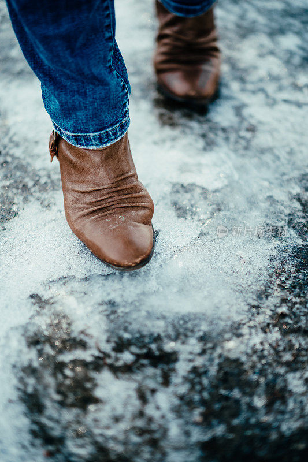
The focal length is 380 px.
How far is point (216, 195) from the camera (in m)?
0.605
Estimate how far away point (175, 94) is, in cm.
70.7
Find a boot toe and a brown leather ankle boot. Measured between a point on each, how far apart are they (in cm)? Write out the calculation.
Boot toe: pixel (122, 244), depth ≈ 48.8 cm
Brown leather ankle boot: pixel (106, 201), depth ≈ 51.7 cm
Difference in the image plane ≈ 6.2 cm
Depth difference = 51.7 - 48.8 = 2.9 cm
Distance = √(difference in the image plane² + depth difference²) = √(6.2² + 2.9²) = 6.8 cm
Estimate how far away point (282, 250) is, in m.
0.549
